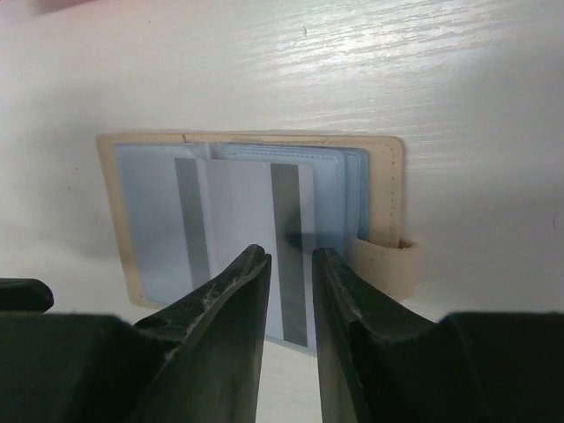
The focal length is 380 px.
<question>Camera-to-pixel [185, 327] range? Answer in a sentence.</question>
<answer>It's 7.2 cm away.</answer>
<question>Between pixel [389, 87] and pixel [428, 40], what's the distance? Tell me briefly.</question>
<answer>About 2.0 cm apart.</answer>
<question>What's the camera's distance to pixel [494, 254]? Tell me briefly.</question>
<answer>13.9 cm or so.</answer>
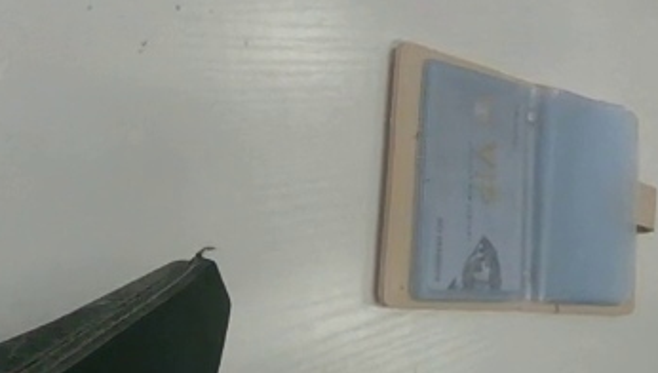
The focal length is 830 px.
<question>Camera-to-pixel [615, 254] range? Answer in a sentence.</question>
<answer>It's 38.3 cm away.</answer>
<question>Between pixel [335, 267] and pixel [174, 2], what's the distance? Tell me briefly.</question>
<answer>About 10.8 cm apart.</answer>
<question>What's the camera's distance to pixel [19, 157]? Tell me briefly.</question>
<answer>25.3 cm or so.</answer>
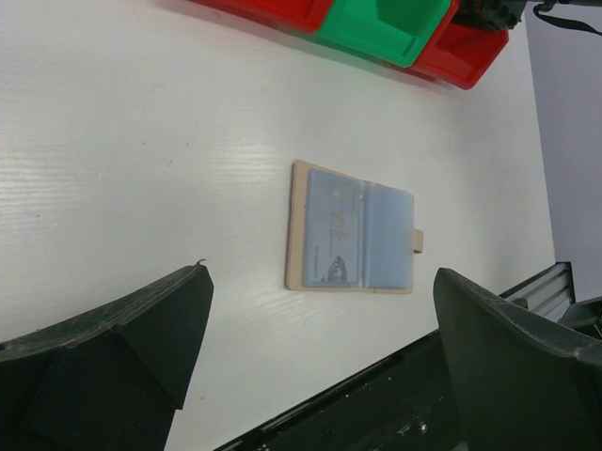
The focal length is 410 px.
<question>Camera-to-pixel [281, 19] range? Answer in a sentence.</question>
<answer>It's 30.9 cm away.</answer>
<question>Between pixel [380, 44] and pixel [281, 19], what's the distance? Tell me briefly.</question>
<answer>About 10.3 cm apart.</answer>
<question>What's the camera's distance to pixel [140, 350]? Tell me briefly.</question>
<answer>10.0 cm or so.</answer>
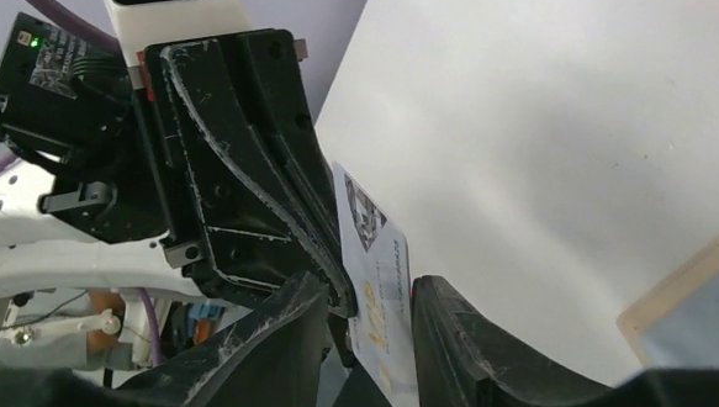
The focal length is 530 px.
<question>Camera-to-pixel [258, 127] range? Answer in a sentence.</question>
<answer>It's 22.2 cm away.</answer>
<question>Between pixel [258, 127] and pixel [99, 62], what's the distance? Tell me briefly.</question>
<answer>About 10.6 cm apart.</answer>
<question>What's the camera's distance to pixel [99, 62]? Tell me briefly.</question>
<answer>26.8 cm or so.</answer>
